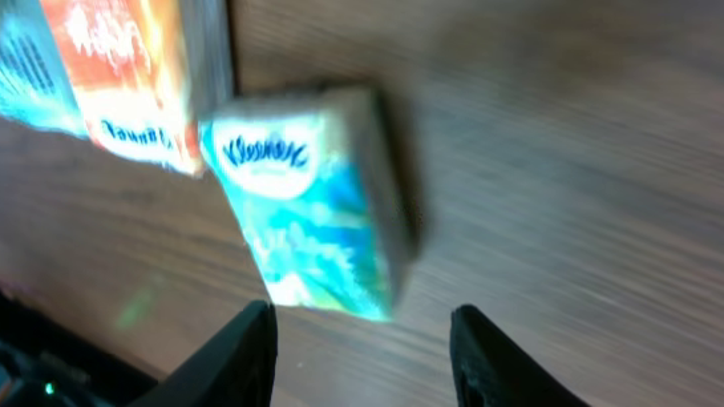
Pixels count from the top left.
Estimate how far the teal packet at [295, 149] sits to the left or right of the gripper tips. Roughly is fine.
19 millimetres to the left
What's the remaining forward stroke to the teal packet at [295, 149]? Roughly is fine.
about 33 millimetres
